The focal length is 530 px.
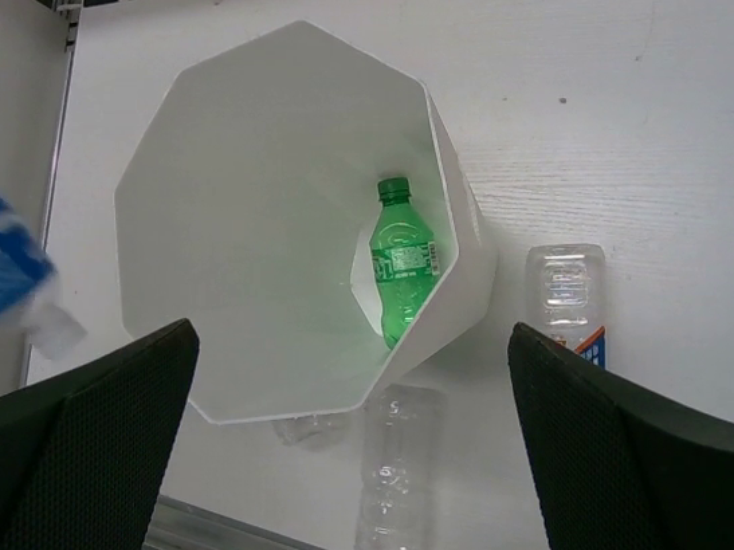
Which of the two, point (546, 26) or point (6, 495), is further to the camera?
point (546, 26)

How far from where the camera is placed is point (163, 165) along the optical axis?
0.337m

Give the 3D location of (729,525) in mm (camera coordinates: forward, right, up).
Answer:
(57, 40, -28)

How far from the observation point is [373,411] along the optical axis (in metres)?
0.547

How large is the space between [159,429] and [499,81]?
1.623 ft

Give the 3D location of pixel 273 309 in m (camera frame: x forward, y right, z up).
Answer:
(0.425, -0.075, -0.027)

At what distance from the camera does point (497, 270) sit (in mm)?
508

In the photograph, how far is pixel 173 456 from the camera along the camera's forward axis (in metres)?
0.649

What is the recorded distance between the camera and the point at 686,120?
0.453 m

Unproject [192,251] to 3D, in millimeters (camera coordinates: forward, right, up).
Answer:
(367, -121, 16)

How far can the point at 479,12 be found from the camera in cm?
53.7

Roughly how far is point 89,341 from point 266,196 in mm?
451

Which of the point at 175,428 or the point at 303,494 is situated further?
the point at 303,494

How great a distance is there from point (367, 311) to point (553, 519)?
0.450m

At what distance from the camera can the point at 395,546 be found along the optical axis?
1.635 feet

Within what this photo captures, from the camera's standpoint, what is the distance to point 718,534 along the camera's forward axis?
0.194 feet

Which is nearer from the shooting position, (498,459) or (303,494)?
(498,459)

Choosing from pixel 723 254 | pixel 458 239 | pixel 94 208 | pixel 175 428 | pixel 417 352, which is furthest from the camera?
pixel 94 208

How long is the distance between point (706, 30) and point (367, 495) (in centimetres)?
53.7

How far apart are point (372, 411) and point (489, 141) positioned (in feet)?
0.983

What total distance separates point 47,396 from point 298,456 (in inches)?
20.48

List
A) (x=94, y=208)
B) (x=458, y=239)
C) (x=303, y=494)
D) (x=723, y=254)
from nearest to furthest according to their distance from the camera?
1. (x=458, y=239)
2. (x=723, y=254)
3. (x=303, y=494)
4. (x=94, y=208)

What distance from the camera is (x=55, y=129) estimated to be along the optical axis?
2.728 feet
